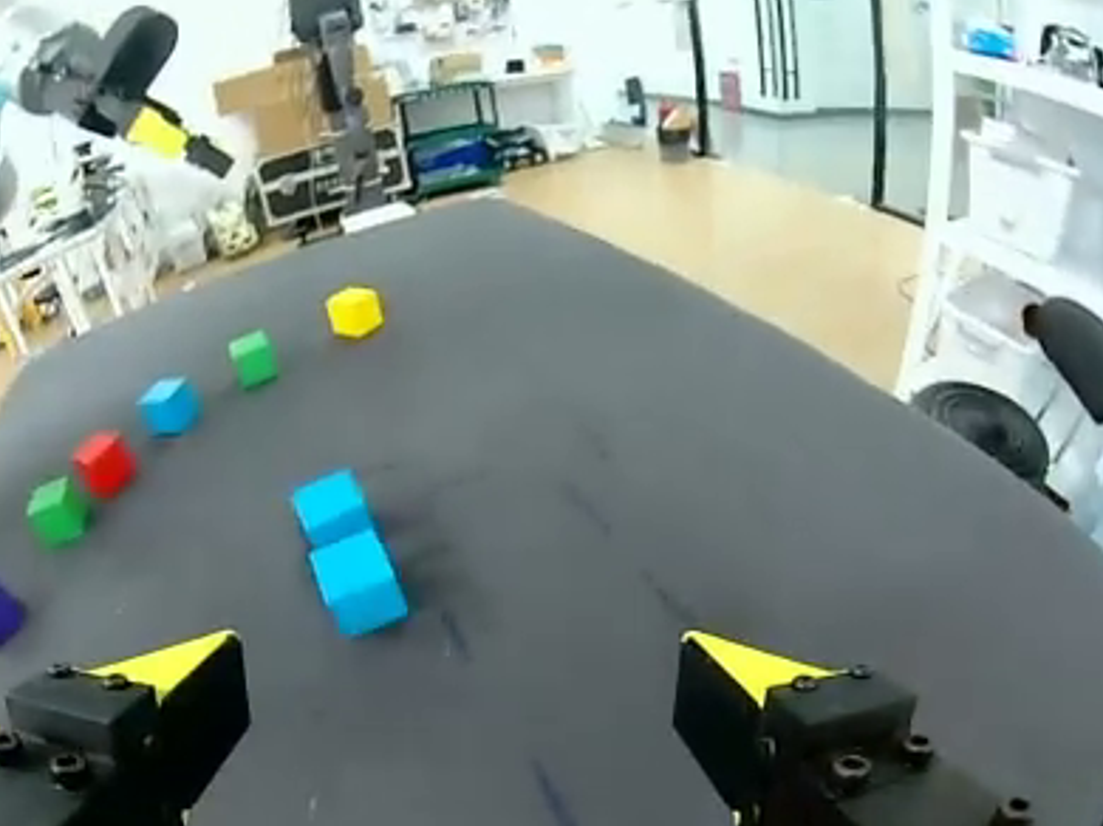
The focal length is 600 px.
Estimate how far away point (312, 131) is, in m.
3.227
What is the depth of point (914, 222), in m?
2.594
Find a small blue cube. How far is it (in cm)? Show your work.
Position in the image: (354, 572)
Edges: (341, 540), (375, 630)
Span in the image = √((375 − 341)² + (630 − 540)²) = 96 px
Actual span ≈ 4.1 cm
Depth = focal length × actual span / span in the image = 600 × 4.1 / 96 = 25.6 cm
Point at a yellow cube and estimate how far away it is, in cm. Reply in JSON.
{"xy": [354, 309], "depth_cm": 46.6}
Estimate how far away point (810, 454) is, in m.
0.286
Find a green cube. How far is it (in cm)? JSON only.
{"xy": [57, 510], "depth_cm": 30.5}
